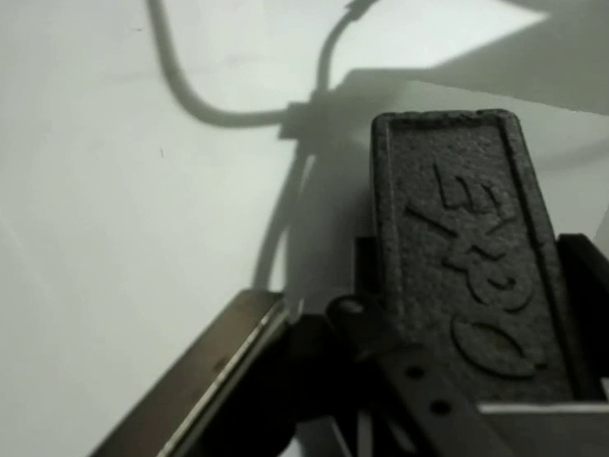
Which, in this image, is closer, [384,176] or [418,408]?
[418,408]

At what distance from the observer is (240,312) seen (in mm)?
121

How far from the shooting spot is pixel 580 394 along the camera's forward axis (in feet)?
0.42

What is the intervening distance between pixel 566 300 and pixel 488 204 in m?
0.04

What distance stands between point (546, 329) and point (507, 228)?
3.2cm

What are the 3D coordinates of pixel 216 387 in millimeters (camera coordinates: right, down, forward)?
(-14, 26, 100)

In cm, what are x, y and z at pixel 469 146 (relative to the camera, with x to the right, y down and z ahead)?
(5.0, -2.5, 17.9)

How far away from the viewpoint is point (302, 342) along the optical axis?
0.12 m

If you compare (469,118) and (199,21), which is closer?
(469,118)

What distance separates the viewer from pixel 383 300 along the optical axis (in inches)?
5.71

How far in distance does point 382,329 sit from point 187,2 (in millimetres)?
311

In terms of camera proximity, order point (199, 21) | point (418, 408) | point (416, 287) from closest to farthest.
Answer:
point (418, 408)
point (416, 287)
point (199, 21)

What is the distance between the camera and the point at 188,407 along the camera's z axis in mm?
96

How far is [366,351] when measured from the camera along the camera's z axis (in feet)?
0.34

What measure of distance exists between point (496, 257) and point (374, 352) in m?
0.07

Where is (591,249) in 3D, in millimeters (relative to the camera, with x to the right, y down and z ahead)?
(73, 6, 148)

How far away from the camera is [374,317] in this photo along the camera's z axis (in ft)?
0.39

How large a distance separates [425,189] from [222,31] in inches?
8.29

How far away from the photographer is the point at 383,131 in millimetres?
184

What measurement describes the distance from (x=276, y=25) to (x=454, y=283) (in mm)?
236

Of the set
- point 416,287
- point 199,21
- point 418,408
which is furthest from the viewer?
point 199,21

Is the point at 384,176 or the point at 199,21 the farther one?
the point at 199,21

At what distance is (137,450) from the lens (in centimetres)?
8.8
